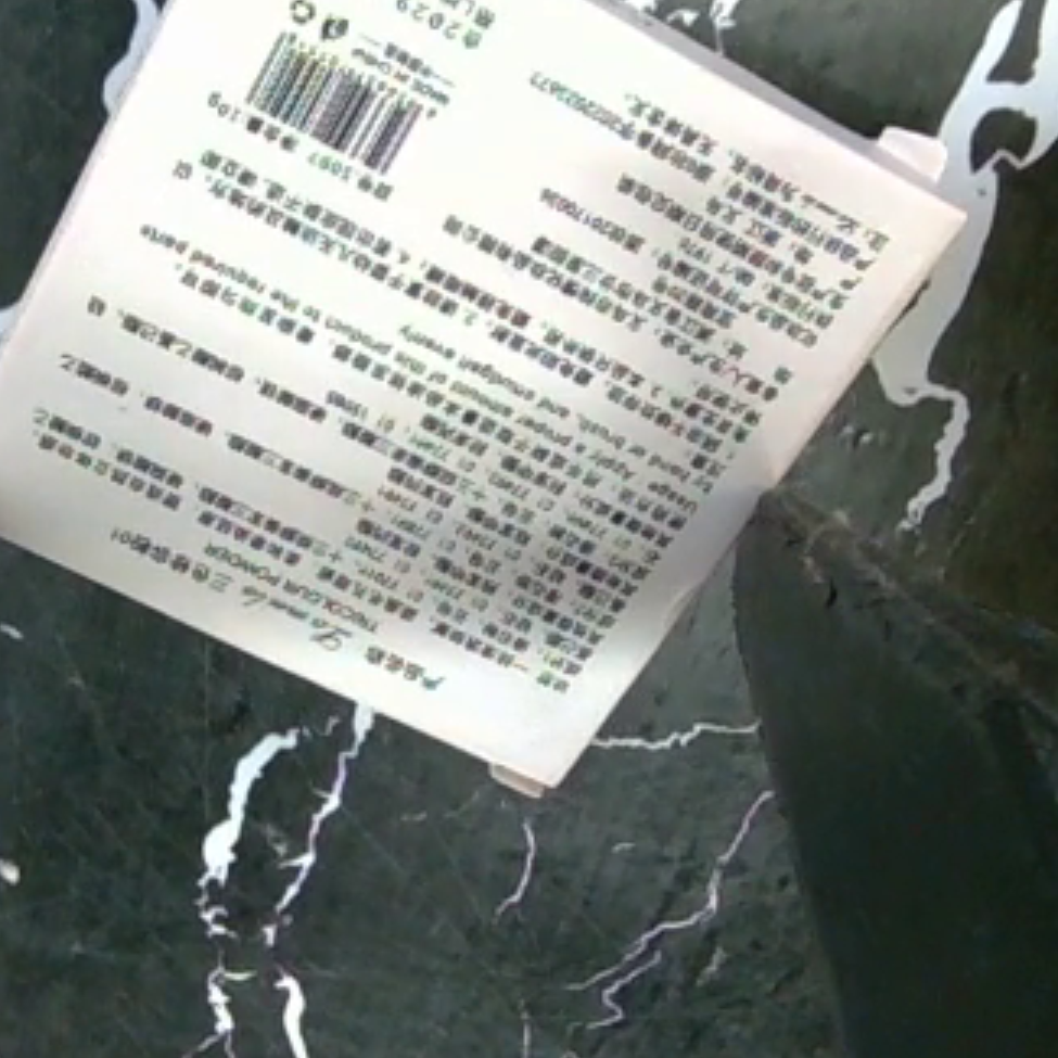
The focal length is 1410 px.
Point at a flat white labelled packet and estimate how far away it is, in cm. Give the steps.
Position in the image: (457, 284)
Opposite edges: (223, 643), (620, 5)
Size in pixels = √((620 - 223)² + (643 - 5)²) = 751 px
Actual size ≈ 7.8 cm
Distance = focal length × actual size / size in pixels = 1410 × 7.8 / 751 = 14.6 cm
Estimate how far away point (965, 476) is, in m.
0.164
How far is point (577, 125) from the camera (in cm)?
12.9
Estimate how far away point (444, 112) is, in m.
0.129
